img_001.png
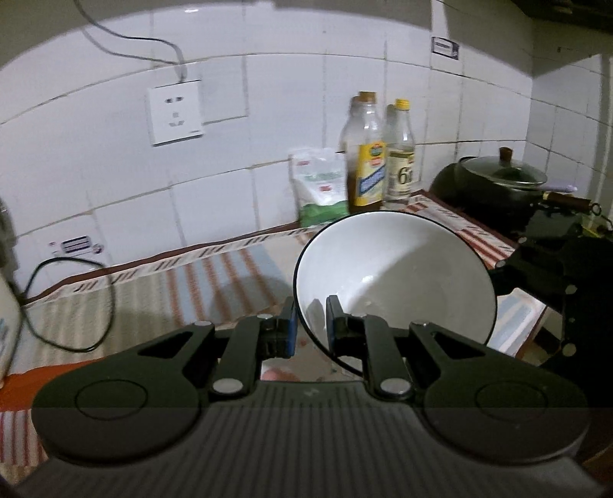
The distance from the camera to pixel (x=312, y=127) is 52.2 centimetres.
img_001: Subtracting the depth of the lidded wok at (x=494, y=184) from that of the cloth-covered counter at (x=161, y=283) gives -13.0 centimetres.
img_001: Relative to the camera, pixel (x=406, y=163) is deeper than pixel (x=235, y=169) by 9.0 centimetres.
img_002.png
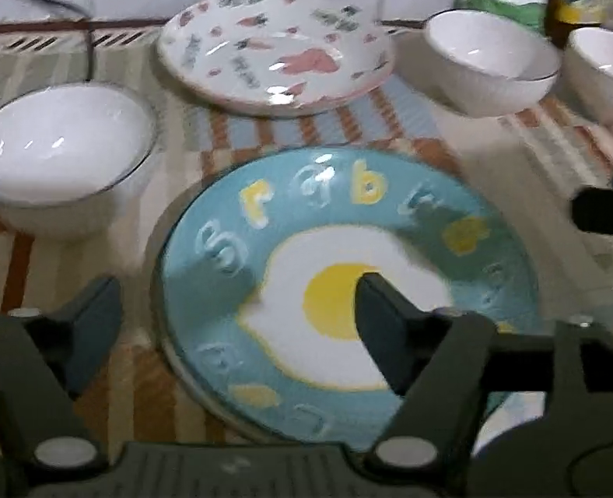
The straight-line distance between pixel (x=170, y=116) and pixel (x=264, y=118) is 7.5 centimetres.
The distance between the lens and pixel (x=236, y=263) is 32.2 centimetres.
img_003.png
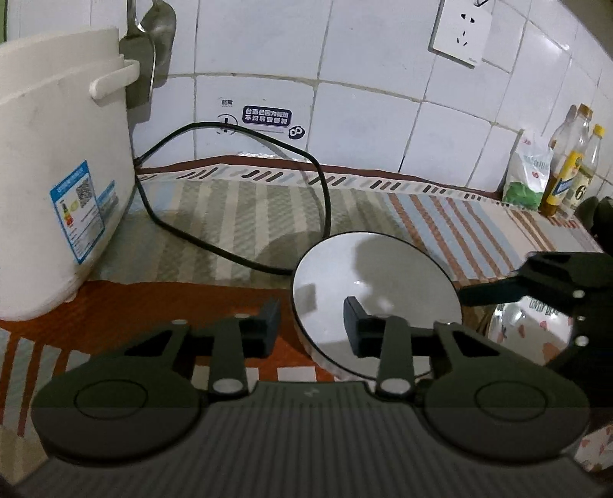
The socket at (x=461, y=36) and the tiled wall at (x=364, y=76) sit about 15.9 centimetres from each other.
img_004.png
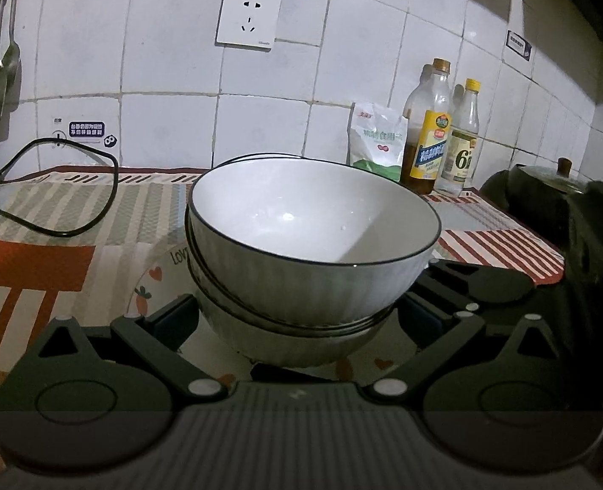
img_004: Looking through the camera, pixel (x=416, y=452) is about 4.3 centimetres away.
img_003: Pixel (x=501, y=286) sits 17.3 centimetres from the camera.
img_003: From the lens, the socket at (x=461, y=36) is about 27.5 centimetres away.
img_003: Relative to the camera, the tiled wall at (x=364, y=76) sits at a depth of 32.1 centimetres.
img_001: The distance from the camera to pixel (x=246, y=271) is 45.3 centimetres.
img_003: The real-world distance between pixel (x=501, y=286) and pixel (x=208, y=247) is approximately 24.9 centimetres.
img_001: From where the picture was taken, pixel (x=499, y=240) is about 52.4 centimetres away.
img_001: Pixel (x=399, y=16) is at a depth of 46.9 centimetres.
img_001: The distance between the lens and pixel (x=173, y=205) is 46.5 centimetres.
